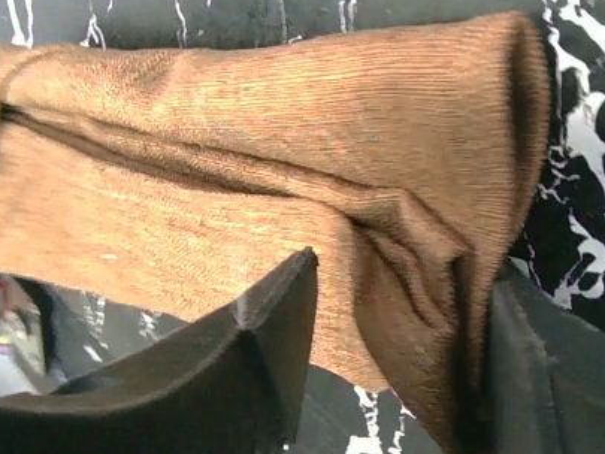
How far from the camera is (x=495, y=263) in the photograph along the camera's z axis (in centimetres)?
13.0

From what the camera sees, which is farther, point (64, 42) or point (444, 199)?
point (64, 42)

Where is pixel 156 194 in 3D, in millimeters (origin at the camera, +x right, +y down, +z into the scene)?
(-39, -9, 191)

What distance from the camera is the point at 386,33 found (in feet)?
0.441

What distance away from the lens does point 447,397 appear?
13.9 cm

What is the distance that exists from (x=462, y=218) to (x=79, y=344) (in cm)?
30.9

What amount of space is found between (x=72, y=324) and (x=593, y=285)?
321 mm

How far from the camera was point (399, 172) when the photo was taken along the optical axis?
0.454 ft

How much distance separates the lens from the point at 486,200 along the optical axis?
12.8 centimetres

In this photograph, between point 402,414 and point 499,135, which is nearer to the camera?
point 499,135

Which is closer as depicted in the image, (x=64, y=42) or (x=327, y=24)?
(x=327, y=24)

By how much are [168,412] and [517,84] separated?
3.39 inches

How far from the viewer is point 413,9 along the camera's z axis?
138mm

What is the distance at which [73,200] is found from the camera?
221mm

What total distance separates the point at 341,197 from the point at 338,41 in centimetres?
3.5

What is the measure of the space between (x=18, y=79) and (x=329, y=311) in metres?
0.138

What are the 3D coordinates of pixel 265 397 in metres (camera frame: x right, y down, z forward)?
(-0.005, 0.027, 0.108)

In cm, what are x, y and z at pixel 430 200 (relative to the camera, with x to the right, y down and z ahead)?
(2.8, -0.6, 13.7)

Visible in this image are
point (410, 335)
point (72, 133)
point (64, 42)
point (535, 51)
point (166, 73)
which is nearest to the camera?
point (535, 51)

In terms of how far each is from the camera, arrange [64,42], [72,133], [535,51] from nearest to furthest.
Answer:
1. [535,51]
2. [72,133]
3. [64,42]

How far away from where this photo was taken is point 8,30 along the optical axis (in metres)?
0.296

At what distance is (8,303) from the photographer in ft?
1.460

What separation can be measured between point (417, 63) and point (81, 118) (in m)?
0.122
